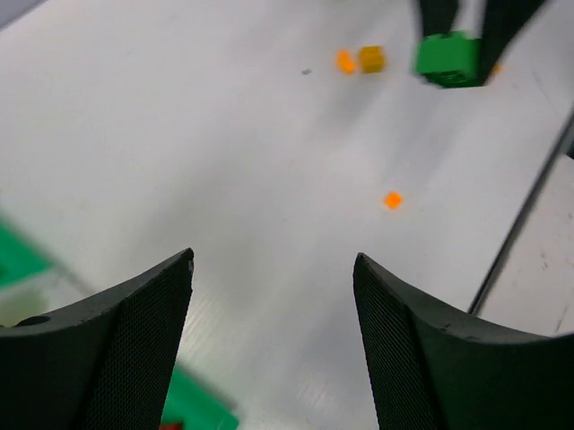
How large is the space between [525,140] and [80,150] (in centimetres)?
60.4

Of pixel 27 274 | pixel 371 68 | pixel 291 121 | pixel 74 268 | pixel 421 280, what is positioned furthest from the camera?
pixel 371 68

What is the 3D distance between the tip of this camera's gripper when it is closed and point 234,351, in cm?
26.3

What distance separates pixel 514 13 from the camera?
0.210 m

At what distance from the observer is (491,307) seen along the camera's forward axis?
417 millimetres

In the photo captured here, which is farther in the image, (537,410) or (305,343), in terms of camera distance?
(305,343)

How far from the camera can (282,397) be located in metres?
0.366

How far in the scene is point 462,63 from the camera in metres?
0.203

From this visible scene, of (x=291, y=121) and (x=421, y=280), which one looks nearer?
(x=421, y=280)

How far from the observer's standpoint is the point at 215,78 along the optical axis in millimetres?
478

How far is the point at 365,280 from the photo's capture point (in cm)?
12.7

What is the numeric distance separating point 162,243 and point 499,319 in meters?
0.405

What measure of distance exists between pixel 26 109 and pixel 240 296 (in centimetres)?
35.6

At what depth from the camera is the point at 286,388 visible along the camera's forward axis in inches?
14.53

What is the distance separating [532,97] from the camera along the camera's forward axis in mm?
531

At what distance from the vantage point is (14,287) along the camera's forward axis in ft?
1.030

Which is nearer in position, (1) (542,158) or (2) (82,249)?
(2) (82,249)

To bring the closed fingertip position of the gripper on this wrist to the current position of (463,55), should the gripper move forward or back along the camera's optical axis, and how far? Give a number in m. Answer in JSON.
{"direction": "forward", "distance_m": 0.054}

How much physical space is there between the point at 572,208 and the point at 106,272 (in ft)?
1.964

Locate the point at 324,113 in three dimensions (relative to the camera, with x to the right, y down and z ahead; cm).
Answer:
(5.3, -14.2, 48.0)

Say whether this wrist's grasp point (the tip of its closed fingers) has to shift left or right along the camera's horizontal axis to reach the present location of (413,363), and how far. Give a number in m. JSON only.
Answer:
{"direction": "right", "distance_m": 0.035}

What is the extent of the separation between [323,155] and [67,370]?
41.9 centimetres

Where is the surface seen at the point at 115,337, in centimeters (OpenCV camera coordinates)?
(-4.1, 2.9, 8.4)

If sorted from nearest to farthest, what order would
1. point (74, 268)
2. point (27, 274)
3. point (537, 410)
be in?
point (537, 410) → point (27, 274) → point (74, 268)

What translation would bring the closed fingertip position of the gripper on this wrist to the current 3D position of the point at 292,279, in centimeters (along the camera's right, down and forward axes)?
(1.4, 5.5, 25.6)

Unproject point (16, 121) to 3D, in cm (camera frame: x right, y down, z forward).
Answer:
(-33.1, -11.8, 42.7)

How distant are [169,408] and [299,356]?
13.8cm
